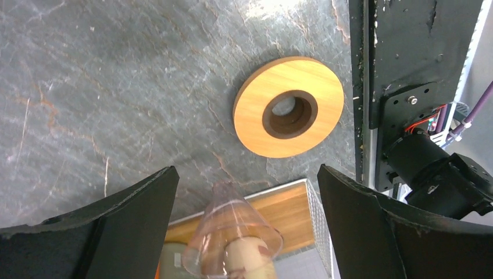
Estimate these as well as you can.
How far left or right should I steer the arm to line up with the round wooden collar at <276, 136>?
Right by 3.1 centimeters.

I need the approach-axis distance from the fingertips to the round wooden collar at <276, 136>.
10.1 centimeters.

